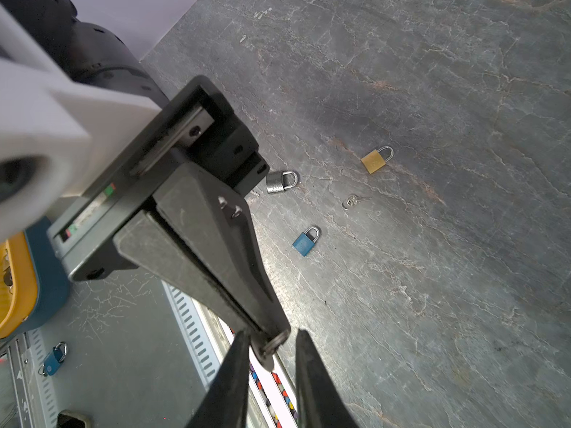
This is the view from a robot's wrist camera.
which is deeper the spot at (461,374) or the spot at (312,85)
spot at (312,85)
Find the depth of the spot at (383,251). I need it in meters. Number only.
0.341
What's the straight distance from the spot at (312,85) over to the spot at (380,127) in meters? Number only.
0.128
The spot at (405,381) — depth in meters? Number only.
0.317
